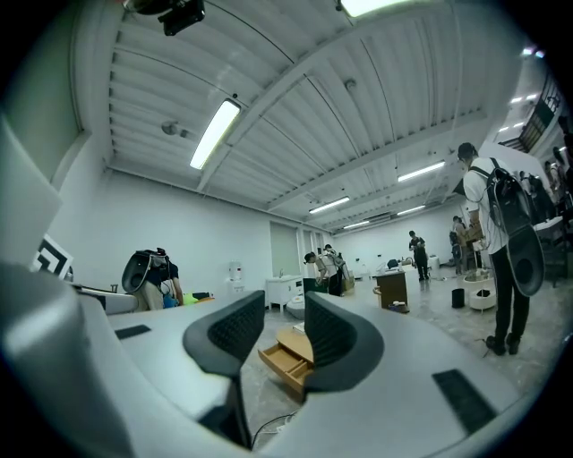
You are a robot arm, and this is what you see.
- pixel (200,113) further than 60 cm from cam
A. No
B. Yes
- B
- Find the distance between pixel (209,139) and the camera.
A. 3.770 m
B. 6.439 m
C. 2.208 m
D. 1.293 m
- D
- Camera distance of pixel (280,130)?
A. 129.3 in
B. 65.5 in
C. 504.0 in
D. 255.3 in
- B
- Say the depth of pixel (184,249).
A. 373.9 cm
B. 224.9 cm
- B
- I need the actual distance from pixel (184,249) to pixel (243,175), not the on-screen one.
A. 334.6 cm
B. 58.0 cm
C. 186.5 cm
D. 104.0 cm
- C
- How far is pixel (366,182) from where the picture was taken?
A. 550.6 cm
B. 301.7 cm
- B
